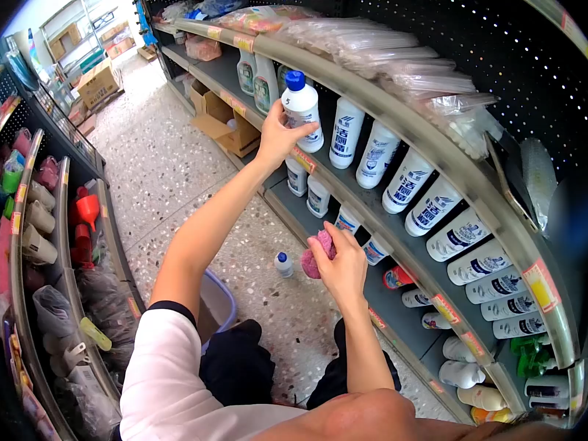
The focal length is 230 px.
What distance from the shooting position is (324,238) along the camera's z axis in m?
0.354

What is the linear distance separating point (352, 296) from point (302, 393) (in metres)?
0.691

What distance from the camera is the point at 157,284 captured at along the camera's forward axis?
25.5 centimetres

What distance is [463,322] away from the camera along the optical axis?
36.7 centimetres

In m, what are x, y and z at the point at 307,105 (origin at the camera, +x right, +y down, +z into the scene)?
(0.023, -0.184, 0.331)

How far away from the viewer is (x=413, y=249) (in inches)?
18.18

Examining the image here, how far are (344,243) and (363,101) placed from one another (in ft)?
0.700

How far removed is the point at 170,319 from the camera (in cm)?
20.0

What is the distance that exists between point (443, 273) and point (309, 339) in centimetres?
57.0

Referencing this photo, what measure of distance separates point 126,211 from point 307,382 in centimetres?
123.9

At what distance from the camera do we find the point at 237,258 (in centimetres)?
93.8

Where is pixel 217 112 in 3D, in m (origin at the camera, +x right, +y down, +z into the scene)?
(-0.326, -0.464, 0.846)

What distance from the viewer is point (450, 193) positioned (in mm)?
308

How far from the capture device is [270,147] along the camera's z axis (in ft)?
1.221

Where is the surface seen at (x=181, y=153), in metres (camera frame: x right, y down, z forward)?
(-0.657, -0.396, 1.166)

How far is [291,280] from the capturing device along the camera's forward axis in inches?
35.23

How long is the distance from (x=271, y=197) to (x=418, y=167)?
2.080 feet

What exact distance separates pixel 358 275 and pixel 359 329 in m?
0.086
